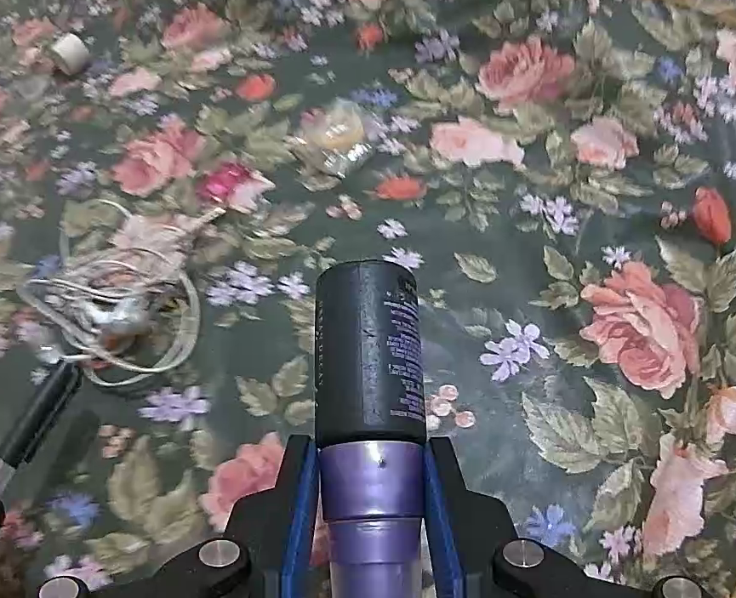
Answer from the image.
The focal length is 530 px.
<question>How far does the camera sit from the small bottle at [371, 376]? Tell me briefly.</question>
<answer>Around 110 mm.</answer>
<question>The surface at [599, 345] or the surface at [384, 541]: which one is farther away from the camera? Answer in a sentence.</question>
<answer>The surface at [599, 345] lies farther out.</answer>
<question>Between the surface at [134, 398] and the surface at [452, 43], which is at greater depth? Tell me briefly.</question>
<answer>Farther: the surface at [452, 43]</answer>
